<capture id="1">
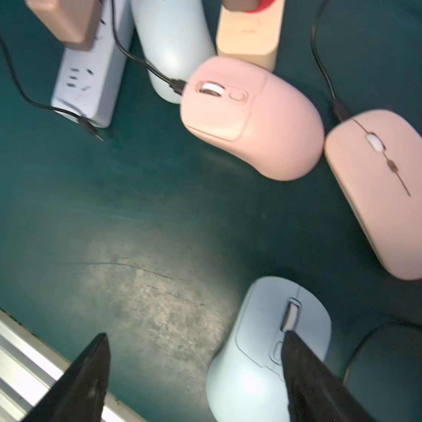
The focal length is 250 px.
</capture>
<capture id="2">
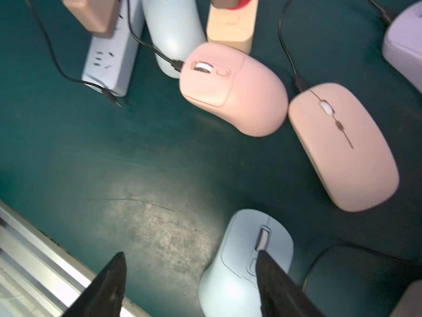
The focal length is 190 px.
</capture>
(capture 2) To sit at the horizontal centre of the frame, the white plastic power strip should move right.
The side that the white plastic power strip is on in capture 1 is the left.
